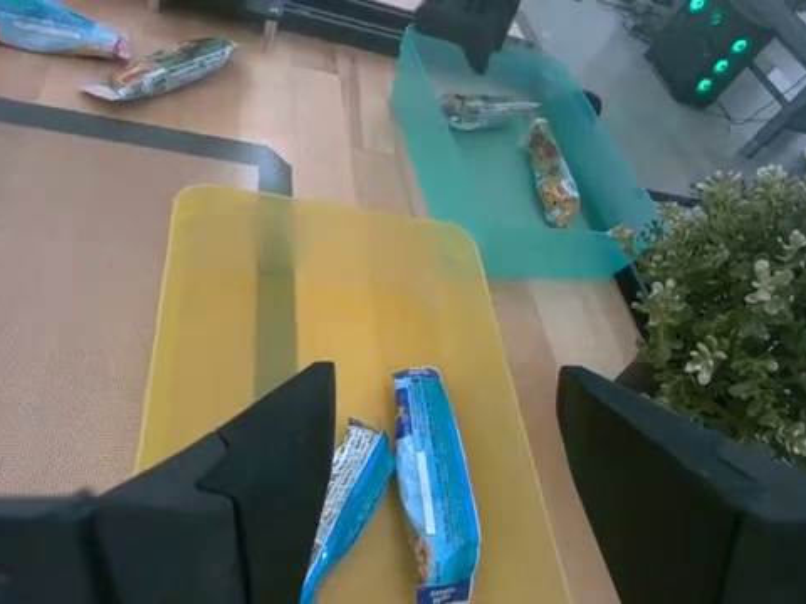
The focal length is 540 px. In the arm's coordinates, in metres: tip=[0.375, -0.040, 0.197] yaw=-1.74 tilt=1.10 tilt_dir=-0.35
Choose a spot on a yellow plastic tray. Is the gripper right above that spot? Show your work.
Yellow plastic tray: pixel (306, 282)
Spot straight below the gripper: (277, 600)
Offset right in the picture ≈ -0.009 m (measured parallel to the ground, though from here the point appears right of the landing spot)
Offset up in the picture ≈ 0.196 m
Picture right, in the arm's axes = (cos(yaw), sin(yaw)) = (cos(-1.74), sin(-1.74)) = (-0.168, -0.986)
Picture up, in the arm's axes = (-sin(yaw), cos(yaw)) = (0.986, -0.168)
Move = offset right × picture right + offset up × picture up = -0.009 × (-0.168, -0.986) + 0.196 × (0.986, -0.168) = (0.195, -0.024) m
New position = tip + move = (0.375, -0.040) + (0.195, -0.024) = (0.570, -0.064) m
Distance to move = √(0.195² + (-0.024)²) = 0.196 m
Lined up (within 0.02 m)? 0.196 ≥ 0.02, so no
